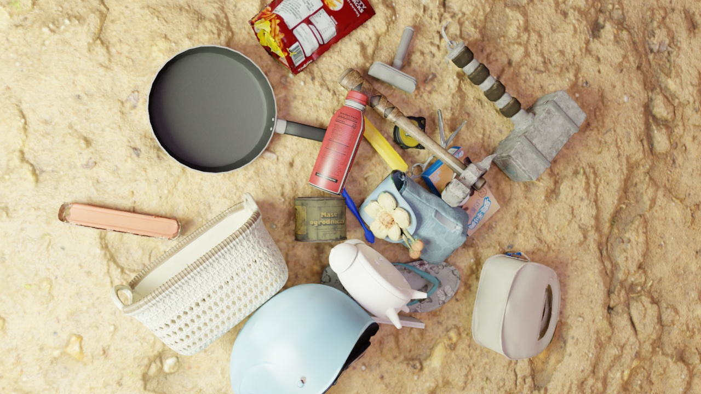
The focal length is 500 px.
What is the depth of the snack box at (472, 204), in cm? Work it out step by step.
Edges: (436, 160), (487, 220)
True span ≈ 14.8 cm
Span in pixels = √((487 - 436)² + (220 - 160)²) = 79 px
Distance = focal length · true span / span in pixels = 500 · 14.8 / 79 = 93.7 cm
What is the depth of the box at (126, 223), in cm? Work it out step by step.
Edges: (59, 210), (180, 231)
True span ≈ 19.7 cm
Span in pixels = √((180 - 59)² + (231 - 210)²) = 123 px
Distance = focal length · true span / span in pixels = 500 · 19.7 / 123 = 80.1 cm
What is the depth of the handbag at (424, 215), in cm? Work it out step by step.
Edges: (374, 189), (461, 245)
True span ≈ 18.1 cm
Span in pixels = √((461 - 374)² + (245 - 189)²) = 103 px
Distance = focal length · true span / span in pixels = 500 · 18.1 / 103 = 87.9 cm
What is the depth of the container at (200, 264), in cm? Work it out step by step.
Edges: (119, 310), (259, 211)
True span ≈ 26.6 cm
Span in pixels = √((259 - 119)² + (310 - 211)²) = 171 px
Distance = focal length · true span / span in pixels = 500 · 26.6 / 171 = 77.8 cm
